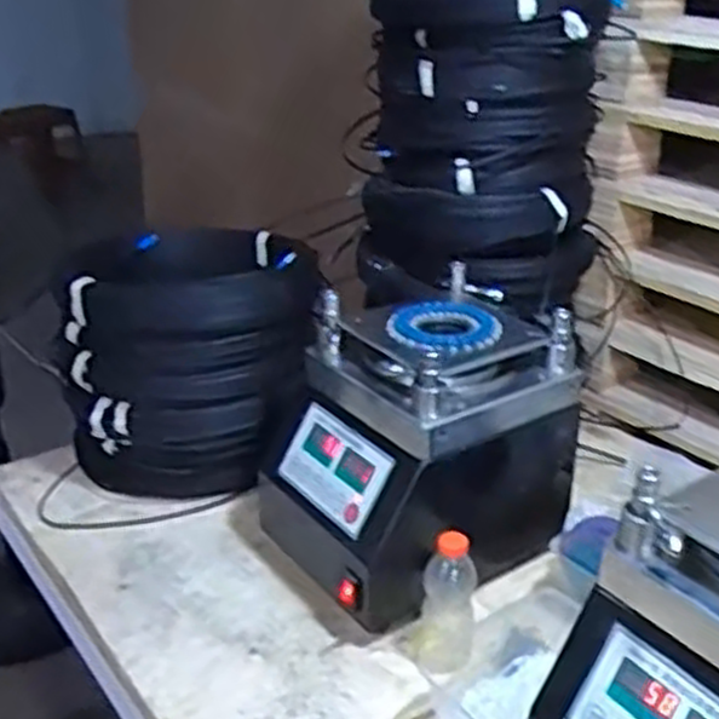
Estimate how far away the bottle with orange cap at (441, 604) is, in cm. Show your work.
Edges: (455, 529), (435, 680)
Actual size ≈ 14.7 cm
Apparent size = √((455 - 435)² + (680 - 529)²) = 152 px
Focal length ≈ 920 px
Distance = focal length · actual size / apparent size = 920 · 14.7 / 152 = 89.0 cm
